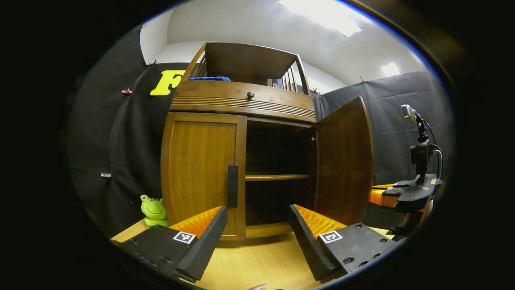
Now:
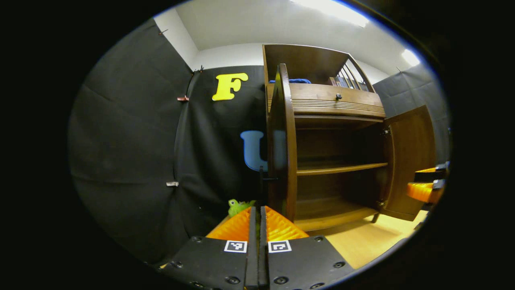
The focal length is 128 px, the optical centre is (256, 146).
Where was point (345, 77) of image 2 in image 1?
[287, 79]
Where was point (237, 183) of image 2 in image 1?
[158, 181]
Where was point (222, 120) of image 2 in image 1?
[153, 116]
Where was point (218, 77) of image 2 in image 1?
[163, 72]
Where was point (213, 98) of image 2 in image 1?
[151, 93]
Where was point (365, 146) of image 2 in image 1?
[291, 152]
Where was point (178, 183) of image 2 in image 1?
[110, 175]
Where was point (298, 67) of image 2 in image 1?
[236, 67]
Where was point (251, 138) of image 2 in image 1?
hidden
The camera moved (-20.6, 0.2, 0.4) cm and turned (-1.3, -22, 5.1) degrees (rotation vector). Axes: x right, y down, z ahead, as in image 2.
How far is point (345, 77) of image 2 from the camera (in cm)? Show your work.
In image 1: (287, 79)
Lens distortion: too large to triangulate
Depth ~ 64.6 cm
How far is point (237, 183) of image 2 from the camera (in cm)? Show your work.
In image 1: (158, 181)
Lens distortion: too large to triangulate
Depth ~ 88.1 cm
